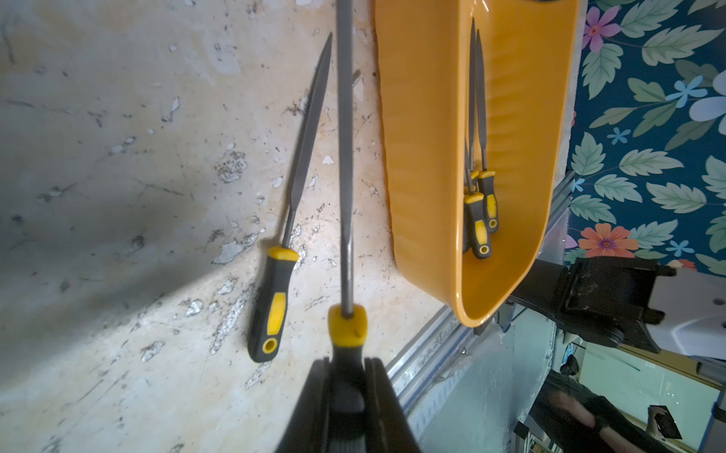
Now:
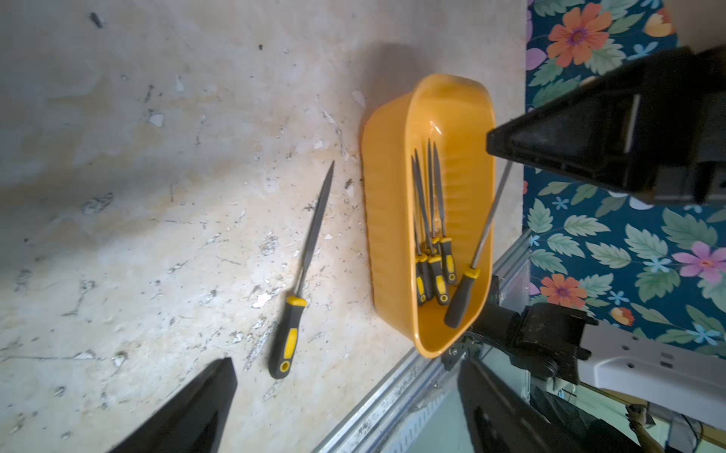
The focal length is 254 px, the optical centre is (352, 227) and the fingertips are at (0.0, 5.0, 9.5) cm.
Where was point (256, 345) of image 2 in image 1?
[226, 317]
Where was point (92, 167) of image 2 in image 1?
out of view
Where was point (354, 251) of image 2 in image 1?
[365, 185]
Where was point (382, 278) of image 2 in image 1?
[406, 221]
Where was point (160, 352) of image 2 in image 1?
[52, 334]
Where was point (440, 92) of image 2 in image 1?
out of view
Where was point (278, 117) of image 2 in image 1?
out of view
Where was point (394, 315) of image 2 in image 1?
[424, 271]
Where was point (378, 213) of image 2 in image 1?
[403, 122]
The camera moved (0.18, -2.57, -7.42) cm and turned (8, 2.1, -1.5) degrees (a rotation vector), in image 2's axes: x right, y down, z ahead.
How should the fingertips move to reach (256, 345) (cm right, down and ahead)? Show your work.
Match in image 1: (226, 317)
Lens distortion: small
Without the rotation = (226, 317) rotated by (-8, -2.1, 1.5) degrees = (203, 358)
Disparity in x = 203 - 256 = -53 px
Pixels from centre = 203 - 352 = -149 px
Depth = (focal length · move right - pixels from centre · move ahead) / disparity = (254 · 0.18 - (-149) · (-7.42)) / (-53) = (45.72 - 1105.58) / (-53) = -1059.86 / (-53) = 20.0 cm
Right of the camera ≈ -7.6 cm
Down from the camera ≈ 8.7 cm
From the fingertips = (right, down, depth) - fingertips = (-7.6, 8.7, 20.0) - (0.0, 5.0, 9.5) = (-7.6, 3.7, 10.5) cm
Between the fingers? no
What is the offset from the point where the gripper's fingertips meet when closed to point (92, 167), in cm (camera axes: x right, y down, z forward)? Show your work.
Match in image 1: out of view, so can't triangulate
Depth by eye ≈ 13.3 cm
Right of the camera = (x - centre x) · depth / focal length = (92 - 352) · 13.3 / 254 = -13.6 cm
Down from the camera = (y - centre y) · depth / focal length = (167 - 227) · 13.3 / 254 = -3.1 cm
From the fingertips = (right, down, depth) - fingertips = (-13.6, -3.1, 13.3) - (0.0, 5.0, 9.5) = (-13.6, -8.1, 3.8) cm
Between the fingers? no
